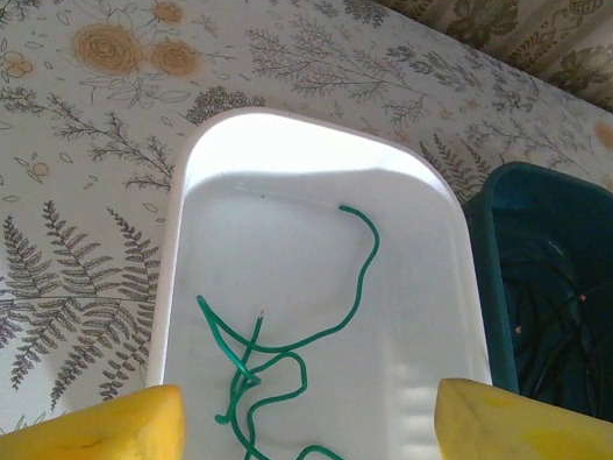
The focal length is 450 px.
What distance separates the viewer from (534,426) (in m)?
0.071

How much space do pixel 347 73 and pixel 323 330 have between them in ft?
0.680

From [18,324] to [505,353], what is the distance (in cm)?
24.0

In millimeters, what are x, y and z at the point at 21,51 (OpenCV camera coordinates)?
(-164, -102, 258)

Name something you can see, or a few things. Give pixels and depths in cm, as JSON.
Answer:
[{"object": "white tray", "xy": [298, 169], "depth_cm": 27.0}]

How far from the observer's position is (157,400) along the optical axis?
0.082 m

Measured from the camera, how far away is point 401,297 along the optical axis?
283mm

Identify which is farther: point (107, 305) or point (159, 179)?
point (159, 179)

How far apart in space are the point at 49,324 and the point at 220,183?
116 millimetres

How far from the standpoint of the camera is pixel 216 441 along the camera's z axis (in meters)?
0.220

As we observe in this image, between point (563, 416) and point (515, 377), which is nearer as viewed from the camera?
point (563, 416)

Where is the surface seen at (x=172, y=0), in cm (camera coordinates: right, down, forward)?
(-9.4, -16.1, 31.8)

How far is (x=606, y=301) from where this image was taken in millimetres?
345

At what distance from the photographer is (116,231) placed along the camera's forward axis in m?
0.242

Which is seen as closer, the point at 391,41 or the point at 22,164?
the point at 22,164

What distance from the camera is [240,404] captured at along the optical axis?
0.759ft

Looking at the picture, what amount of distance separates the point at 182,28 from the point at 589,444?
1.065 ft

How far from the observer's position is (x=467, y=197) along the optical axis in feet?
1.200
